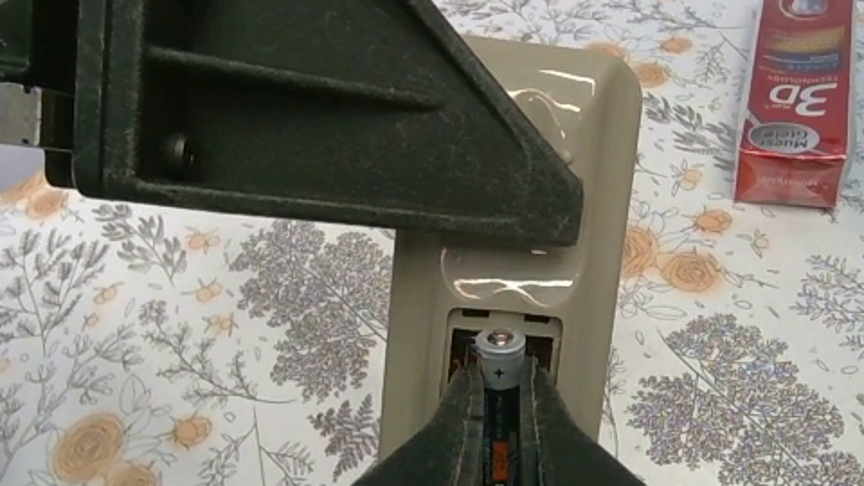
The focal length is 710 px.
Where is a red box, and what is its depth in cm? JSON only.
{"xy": [796, 119], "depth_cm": 39.1}
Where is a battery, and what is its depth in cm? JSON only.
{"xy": [501, 348], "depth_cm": 13.9}
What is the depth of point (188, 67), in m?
0.11
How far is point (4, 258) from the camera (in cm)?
46.6
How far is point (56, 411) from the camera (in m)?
0.38
